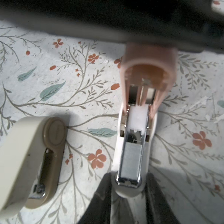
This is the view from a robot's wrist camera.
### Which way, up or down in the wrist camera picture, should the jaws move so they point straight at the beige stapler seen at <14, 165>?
up

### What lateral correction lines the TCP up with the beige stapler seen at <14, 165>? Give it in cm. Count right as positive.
-7.1

